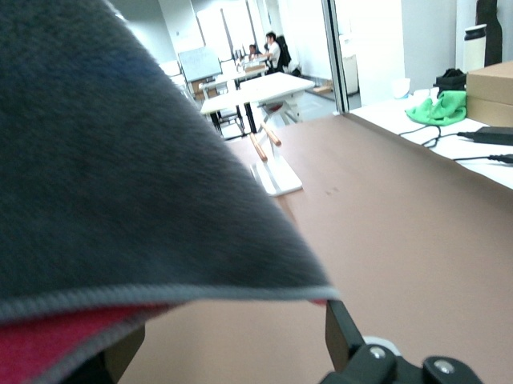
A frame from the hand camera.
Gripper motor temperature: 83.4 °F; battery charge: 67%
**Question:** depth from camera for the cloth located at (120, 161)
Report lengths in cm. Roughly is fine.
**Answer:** 11 centimeters

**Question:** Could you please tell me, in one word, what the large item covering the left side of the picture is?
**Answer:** Cloth

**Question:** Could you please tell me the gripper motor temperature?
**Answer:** The gripper motor temperature is 83.4 °F.

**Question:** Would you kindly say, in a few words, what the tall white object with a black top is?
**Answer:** A bottle or tumbler

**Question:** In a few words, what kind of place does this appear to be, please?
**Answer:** A bright indoor office or lab

